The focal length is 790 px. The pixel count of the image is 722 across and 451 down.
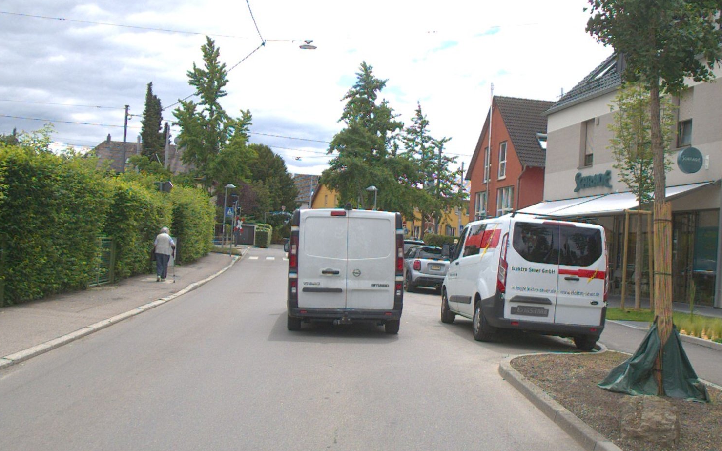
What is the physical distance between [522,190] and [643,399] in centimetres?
3748

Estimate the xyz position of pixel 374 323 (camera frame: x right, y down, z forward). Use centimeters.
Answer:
(20, 143, 1203)

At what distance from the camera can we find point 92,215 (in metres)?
17.3

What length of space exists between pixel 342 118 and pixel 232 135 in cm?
774

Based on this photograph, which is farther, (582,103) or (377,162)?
(377,162)

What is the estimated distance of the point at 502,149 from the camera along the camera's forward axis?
47.0 m

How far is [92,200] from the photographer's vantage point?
54.5ft

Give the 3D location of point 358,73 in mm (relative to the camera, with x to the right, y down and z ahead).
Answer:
(-189, -10107, 55113)

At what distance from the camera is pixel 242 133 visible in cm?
5596

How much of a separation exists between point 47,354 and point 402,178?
44037 millimetres

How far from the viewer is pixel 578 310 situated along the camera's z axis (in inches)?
471

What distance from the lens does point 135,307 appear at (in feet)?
51.6

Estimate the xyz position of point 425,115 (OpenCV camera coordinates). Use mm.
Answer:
(5265, -8547, 64190)

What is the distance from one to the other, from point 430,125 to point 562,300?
5300 cm

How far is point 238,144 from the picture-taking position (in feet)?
174

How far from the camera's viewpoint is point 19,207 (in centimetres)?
1369

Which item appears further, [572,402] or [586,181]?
[586,181]

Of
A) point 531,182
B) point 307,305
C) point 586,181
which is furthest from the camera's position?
point 531,182

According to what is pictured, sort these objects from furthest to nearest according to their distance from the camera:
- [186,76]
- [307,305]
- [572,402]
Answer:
1. [186,76]
2. [307,305]
3. [572,402]

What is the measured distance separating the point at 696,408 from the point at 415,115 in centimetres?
5761

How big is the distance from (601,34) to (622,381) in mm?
3573

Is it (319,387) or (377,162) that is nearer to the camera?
(319,387)

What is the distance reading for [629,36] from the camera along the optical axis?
25.0ft
